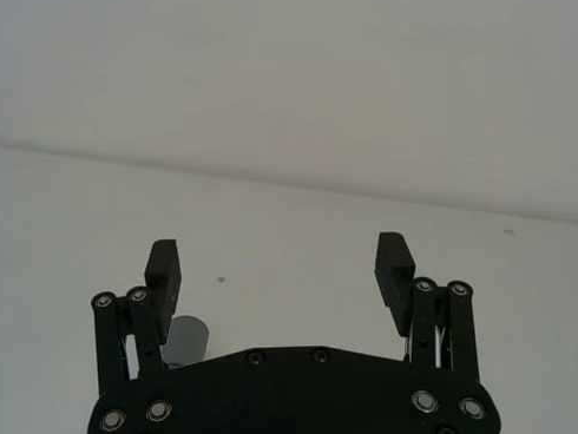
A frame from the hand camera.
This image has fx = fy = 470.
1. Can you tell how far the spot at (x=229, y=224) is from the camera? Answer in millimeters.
398
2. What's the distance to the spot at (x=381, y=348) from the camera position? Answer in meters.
0.284
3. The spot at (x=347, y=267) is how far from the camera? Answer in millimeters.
343
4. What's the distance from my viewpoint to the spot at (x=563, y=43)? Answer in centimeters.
34.2
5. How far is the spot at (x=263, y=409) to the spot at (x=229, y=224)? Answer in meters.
0.303
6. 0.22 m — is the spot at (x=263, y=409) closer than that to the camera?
Yes.
